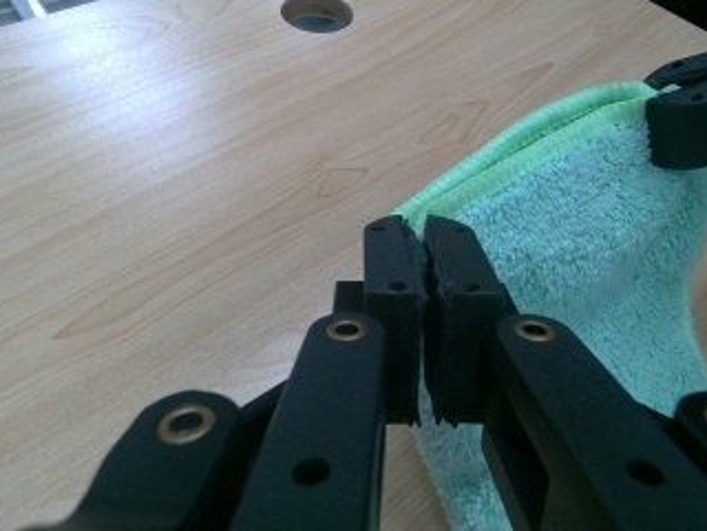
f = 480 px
The camera is separated from the spot at (x=431, y=293) by 3.6 in.
Of the spot at (x=186, y=211) and the spot at (x=297, y=102), the more remote from the camera is the spot at (x=297, y=102).
Comparing the spot at (x=93, y=80) and the spot at (x=467, y=248), the more distant object is the spot at (x=93, y=80).
The depth of the spot at (x=644, y=47) is 13.5 in.
distance from the spot at (x=467, y=248) to the spot at (x=297, y=102) is roughly 8.4 in
The z-distance from the camera to the spot at (x=98, y=344) is 7.5 in.
In the real scene, the spot at (x=93, y=80) and the spot at (x=644, y=47) are separated by 14.6 in, point to point.
